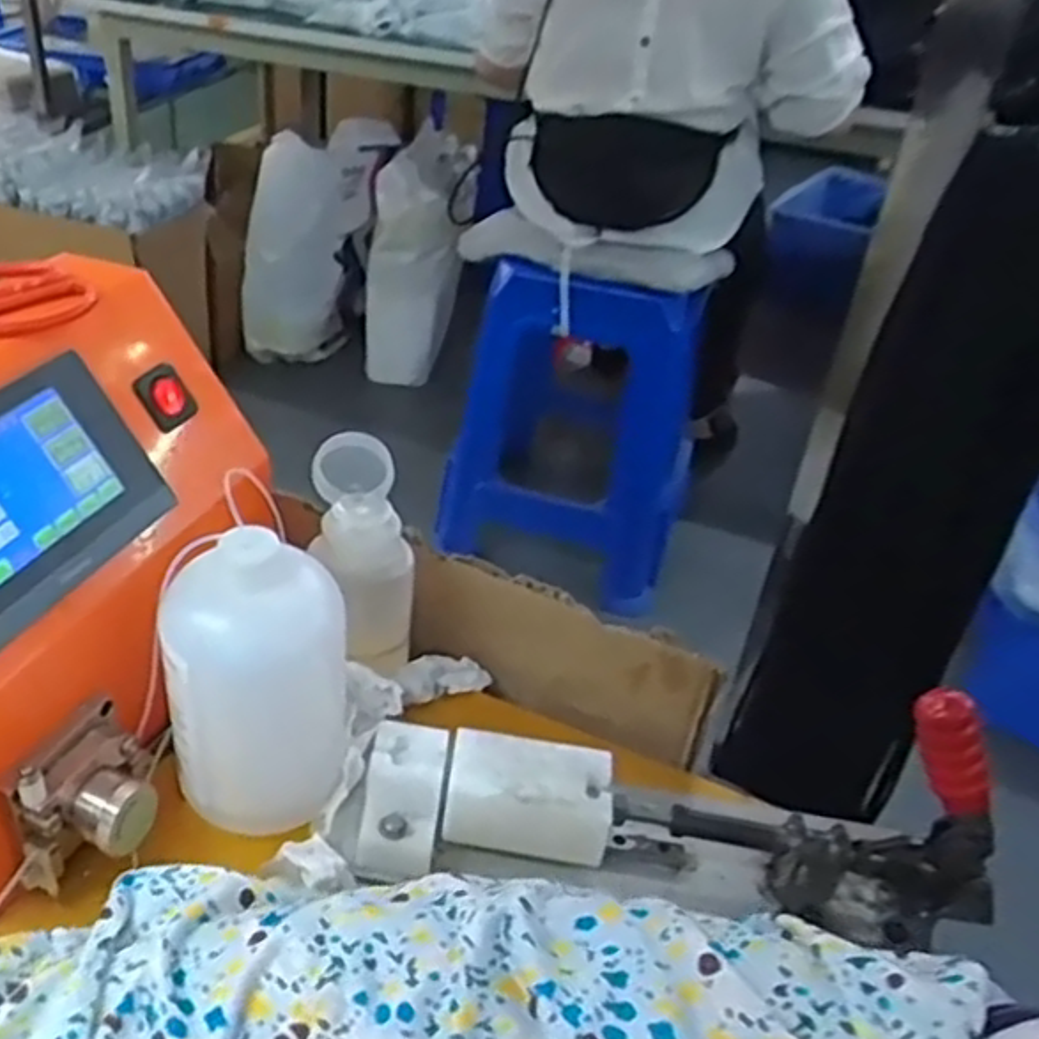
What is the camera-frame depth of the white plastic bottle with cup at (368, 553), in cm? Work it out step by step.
Opposite edges: (336, 434), (389, 676)
Real size parallel to the image plane ~ 13.5 cm
Apparent size = sqrt((389 - 336)**2 + (676 - 434)**2) = 248 px
Focal length ~ 1030 px
Depth = focal length * real size / apparent size = 1030 * 13.5 / 248 = 56.1 cm
